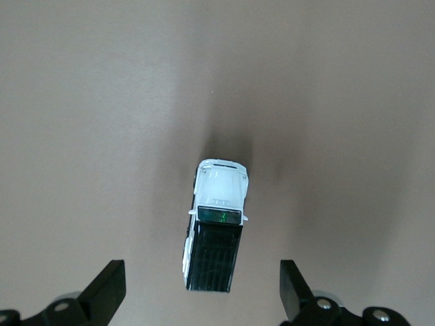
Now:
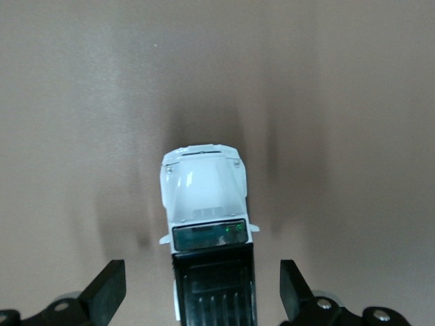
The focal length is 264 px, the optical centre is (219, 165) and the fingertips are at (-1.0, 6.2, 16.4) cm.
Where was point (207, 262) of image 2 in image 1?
[215, 229]
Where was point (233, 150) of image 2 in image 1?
[244, 168]
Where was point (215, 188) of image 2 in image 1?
[228, 189]
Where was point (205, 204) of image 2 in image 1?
[220, 197]
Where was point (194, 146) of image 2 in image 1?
[221, 160]
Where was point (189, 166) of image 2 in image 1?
[216, 172]
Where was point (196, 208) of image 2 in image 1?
[214, 197]
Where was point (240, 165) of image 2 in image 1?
[246, 179]
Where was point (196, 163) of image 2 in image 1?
[220, 171]
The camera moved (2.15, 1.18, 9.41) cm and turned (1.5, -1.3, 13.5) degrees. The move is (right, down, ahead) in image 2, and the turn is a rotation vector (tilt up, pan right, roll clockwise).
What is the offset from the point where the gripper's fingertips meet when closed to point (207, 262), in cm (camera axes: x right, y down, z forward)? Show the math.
Match in image 1: (215, 229)
Lens distortion: small
Without the rotation = (215, 229) rotated by (-1.5, 1.3, -13.5) degrees = (237, 235)
Shift in x = 237 - 207 = 30 px
Pixels from centre = 237 - 219 = 18 px
Depth = (focal length × move right - pixels from centre × move ahead) / shift = (264 × 2.15 - 18 × 9.41) / 30 = (567.6 - 169.38) / 30 = 398.22 / 30 = 13.3 cm
Right of the camera = (x - centre x) × depth / focal length = (207 - 219) × 13.3 / 264 = -0.6 cm
Down from the camera = (y - centre y) × depth / focal length = (262 - 165) × 13.3 / 264 = 4.9 cm
From the fingertips = (right, down, depth) - fingertips = (-0.6, 4.9, 13.3) - (-1.0, 6.2, 16.4) = (0.4, -1.3, -3.1) cm
Between the fingers? maybe
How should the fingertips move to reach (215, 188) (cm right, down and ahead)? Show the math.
Match in image 1: (228, 189)
Lens distortion: small
Without the rotation = (228, 189) rotated by (-1.5, 1.3, -13.5) degrees = (240, 192)
Shift in x = 240 - 215 = 25 px
Pixels from centre = 240 - 219 = 21 px
Depth = (focal length × move right - pixels from centre × move ahead) / shift = (264 × 2.15 - 21 × 9.41) / 25 = (567.6 - 197.61) / 25 = 369.99 / 25 = 14.8 cm
Right of the camera = (x - centre x) × depth / focal length = (215 - 219) × 14.8 / 264 = -0.2 cm
Down from the camera = (y - centre y) × depth / focal length = (188 - 165) × 14.8 / 264 = 1.3 cm
From the fingertips = (right, down, depth) - fingertips = (-0.2, 1.3, 14.8) - (-1.0, 6.2, 16.4) = (0.8, -4.9, -1.6) cm
Between the fingers? no
